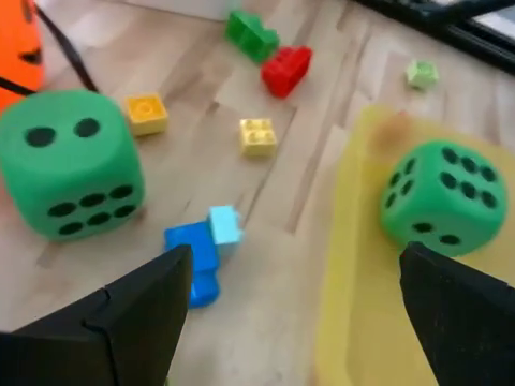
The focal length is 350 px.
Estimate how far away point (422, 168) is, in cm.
29.5
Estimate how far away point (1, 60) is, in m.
0.246
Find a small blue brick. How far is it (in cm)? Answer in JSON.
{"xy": [191, 234], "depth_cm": 26.1}
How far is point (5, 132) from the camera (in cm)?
21.2
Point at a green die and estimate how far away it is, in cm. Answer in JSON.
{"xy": [64, 150], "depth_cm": 21.5}
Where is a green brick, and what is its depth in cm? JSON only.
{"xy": [255, 39], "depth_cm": 40.7}
